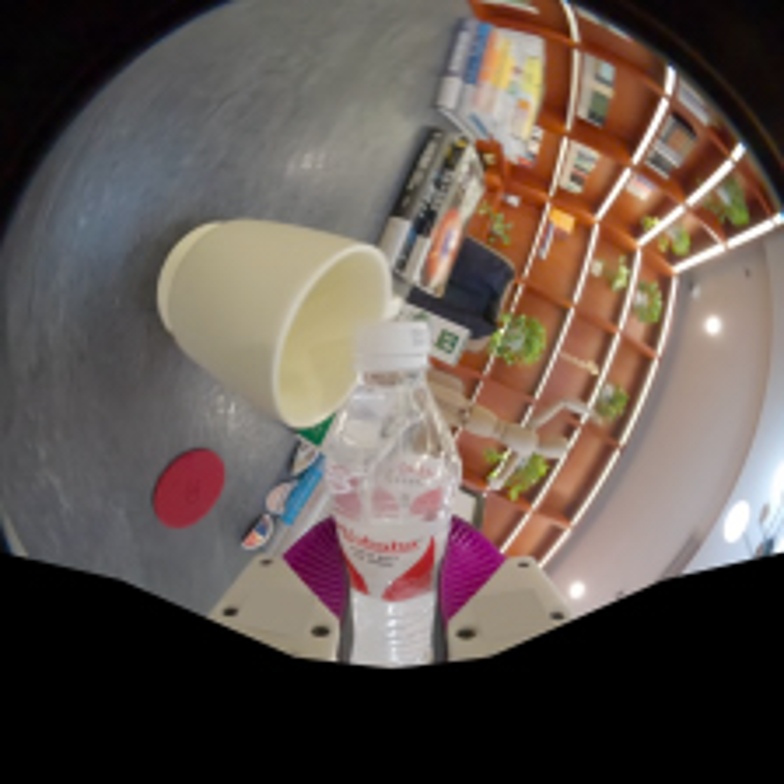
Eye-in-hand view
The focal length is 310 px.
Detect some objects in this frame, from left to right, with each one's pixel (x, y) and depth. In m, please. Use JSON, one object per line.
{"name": "red round coaster", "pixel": [190, 484], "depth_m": 0.213}
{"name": "book", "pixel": [418, 180], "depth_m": 0.306}
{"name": "dark blue chair", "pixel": [481, 281], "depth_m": 0.925}
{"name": "green potted plant", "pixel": [502, 229], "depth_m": 1.991}
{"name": "green potted plant", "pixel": [519, 337], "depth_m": 2.063}
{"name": "green potted plant", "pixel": [523, 477], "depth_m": 2.123}
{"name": "green potted plant", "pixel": [614, 400], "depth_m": 1.906}
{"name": "green potted plant", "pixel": [617, 278], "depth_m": 1.747}

